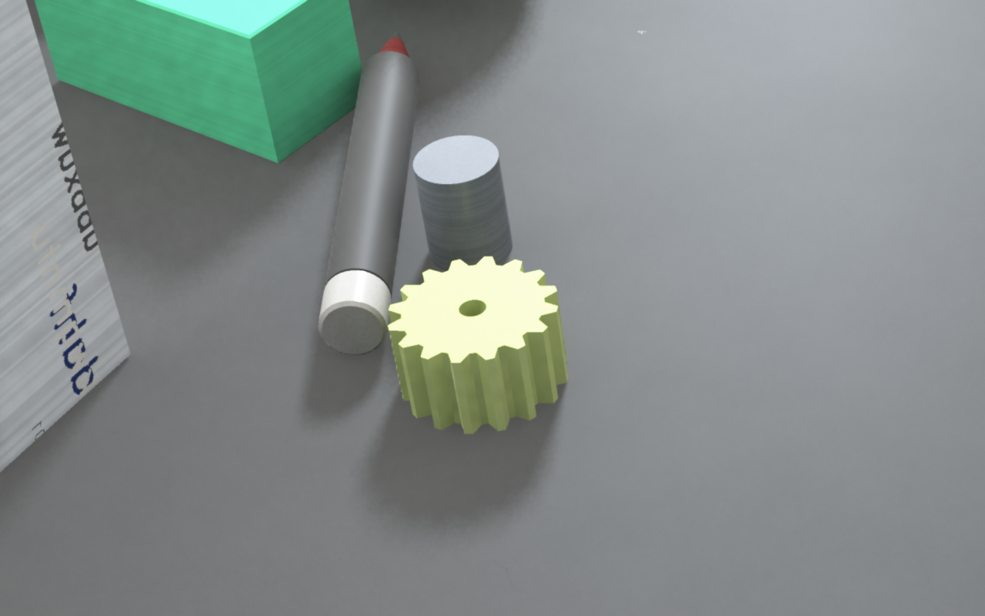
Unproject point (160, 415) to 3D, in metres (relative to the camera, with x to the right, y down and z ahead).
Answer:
(-0.085, 0.027, 0.565)

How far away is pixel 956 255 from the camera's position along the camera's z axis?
574 mm

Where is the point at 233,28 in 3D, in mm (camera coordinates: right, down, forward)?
(-74, -79, 630)

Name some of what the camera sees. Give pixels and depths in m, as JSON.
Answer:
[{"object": "marker", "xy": [371, 204], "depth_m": 0.597}]

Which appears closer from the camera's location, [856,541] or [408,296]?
[856,541]

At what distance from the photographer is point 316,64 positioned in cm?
65.0

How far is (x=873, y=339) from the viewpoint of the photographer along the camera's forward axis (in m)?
0.551

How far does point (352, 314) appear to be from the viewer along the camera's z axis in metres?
0.565

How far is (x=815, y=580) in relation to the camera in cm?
48.8

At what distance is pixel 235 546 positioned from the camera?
522mm

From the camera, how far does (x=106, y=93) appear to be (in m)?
0.693

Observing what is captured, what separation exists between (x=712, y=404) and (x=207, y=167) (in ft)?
0.628

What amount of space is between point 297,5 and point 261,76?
0.076 ft

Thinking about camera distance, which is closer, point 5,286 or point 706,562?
point 706,562

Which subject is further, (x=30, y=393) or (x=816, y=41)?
(x=816, y=41)

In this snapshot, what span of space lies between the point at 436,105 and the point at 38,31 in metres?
0.154

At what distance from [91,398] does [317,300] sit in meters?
0.066

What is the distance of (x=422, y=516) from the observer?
522mm
